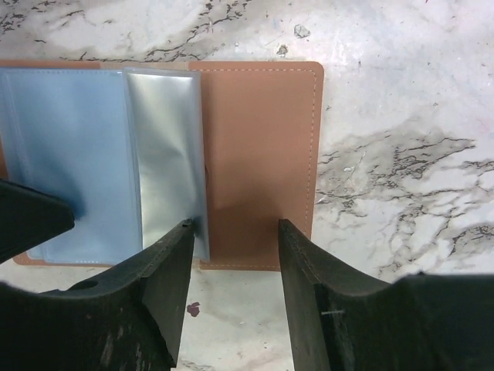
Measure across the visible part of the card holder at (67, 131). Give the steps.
Real span ≈ 9.3 cm
Edge pixels: (64, 69), (75, 262)
Span in pixels = √((75 − 64)² + (262 − 69)²) = 193 px
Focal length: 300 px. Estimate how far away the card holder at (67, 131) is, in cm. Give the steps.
Distance = focal length × real span / span in pixels = 300 × 9.3 / 193 = 14.5 cm
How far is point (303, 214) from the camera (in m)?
0.158
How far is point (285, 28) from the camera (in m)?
0.136
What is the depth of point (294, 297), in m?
0.099
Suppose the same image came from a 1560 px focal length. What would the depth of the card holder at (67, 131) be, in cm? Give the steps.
Distance = focal length × real span / span in pixels = 1560 × 9.3 / 193 = 75.2 cm
